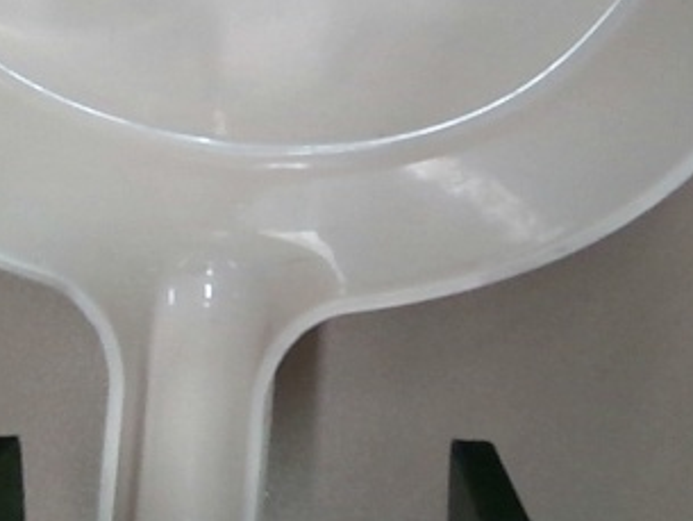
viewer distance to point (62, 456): 9.5 in.
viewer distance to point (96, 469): 9.6 in.
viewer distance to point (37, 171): 7.1 in.
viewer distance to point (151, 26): 7.8 in.
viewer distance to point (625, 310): 9.1 in.
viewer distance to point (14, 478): 6.0 in.
